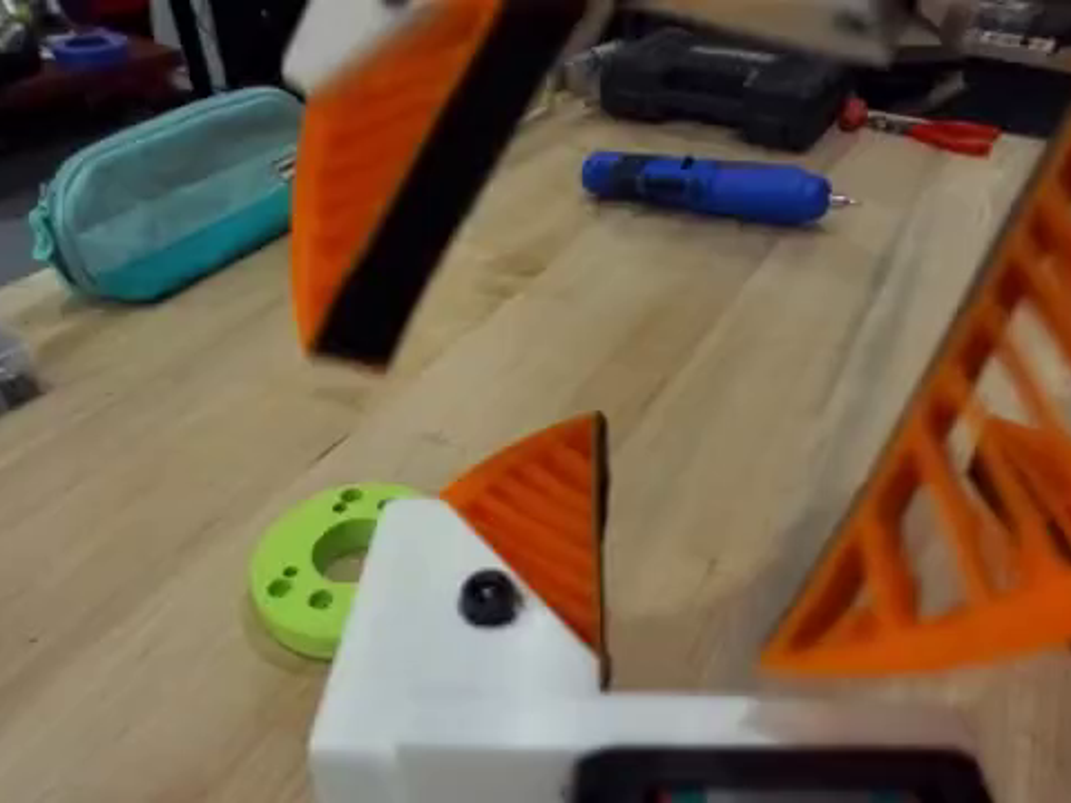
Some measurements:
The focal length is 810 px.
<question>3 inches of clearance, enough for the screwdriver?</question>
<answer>yes</answer>
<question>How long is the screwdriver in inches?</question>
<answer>8.2</answer>
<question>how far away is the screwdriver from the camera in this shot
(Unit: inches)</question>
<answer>25.9</answer>
